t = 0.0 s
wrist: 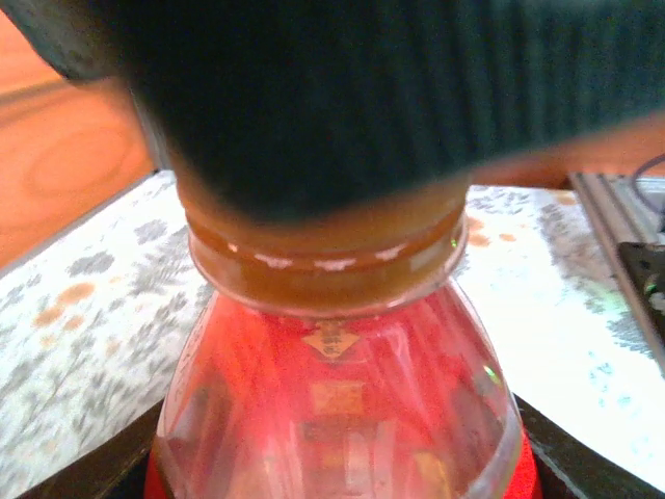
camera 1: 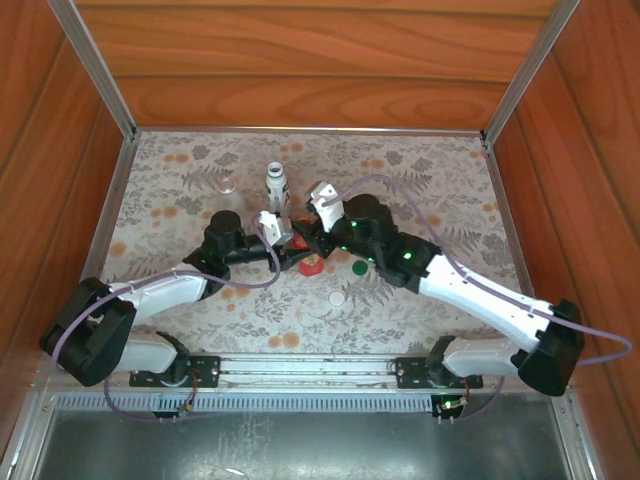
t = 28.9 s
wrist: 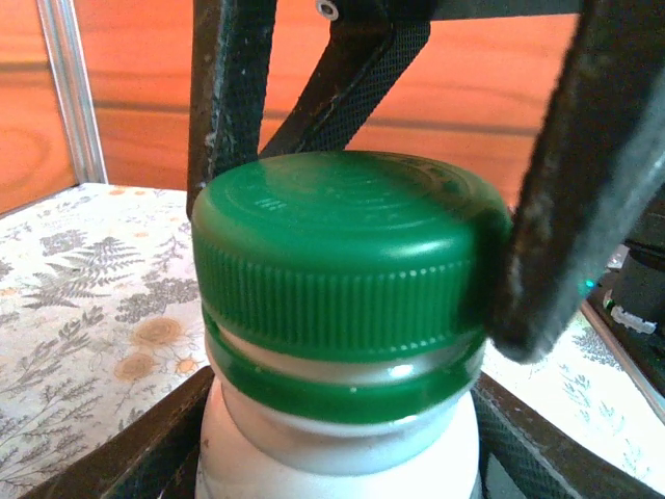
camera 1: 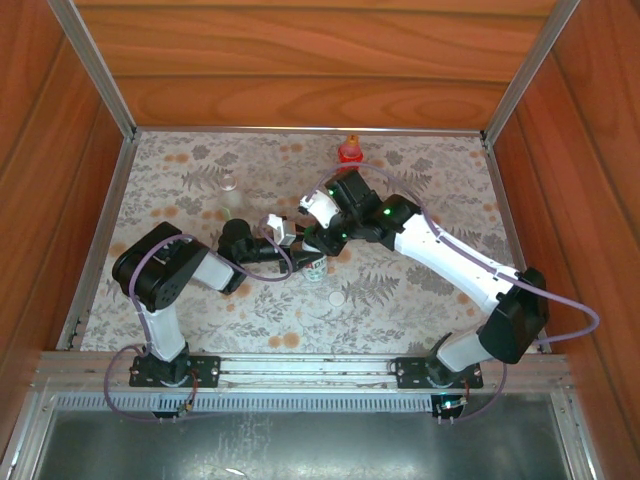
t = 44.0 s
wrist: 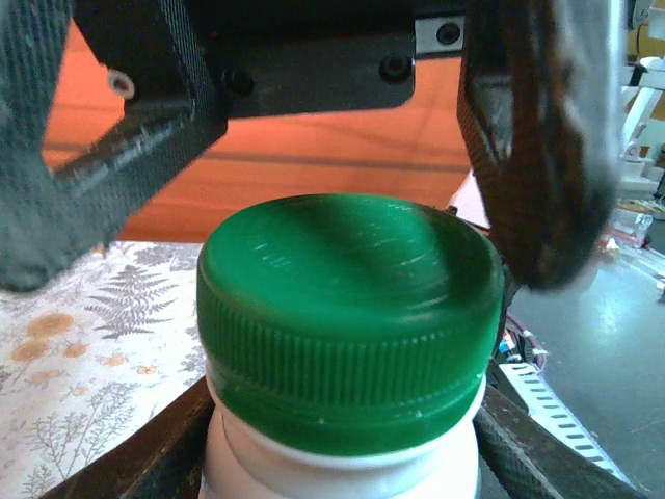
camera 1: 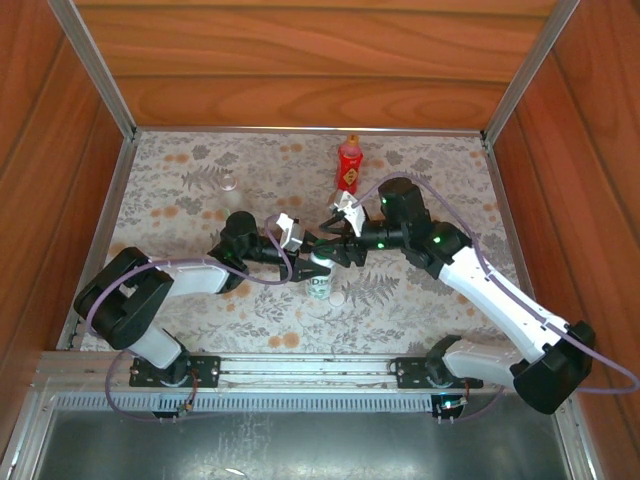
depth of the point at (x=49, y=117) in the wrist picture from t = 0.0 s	59.1 centimetres
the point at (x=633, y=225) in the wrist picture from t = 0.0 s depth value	50.4 centimetres
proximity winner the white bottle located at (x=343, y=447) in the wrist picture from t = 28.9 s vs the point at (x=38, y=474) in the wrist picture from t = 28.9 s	The white bottle located at (x=343, y=447) in the wrist picture from t = 28.9 s
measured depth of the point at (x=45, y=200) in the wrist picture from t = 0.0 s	59.9 centimetres
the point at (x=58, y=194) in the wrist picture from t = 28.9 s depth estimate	61.8 centimetres
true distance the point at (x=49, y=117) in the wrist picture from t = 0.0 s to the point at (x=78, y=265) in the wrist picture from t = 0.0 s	24.8 centimetres
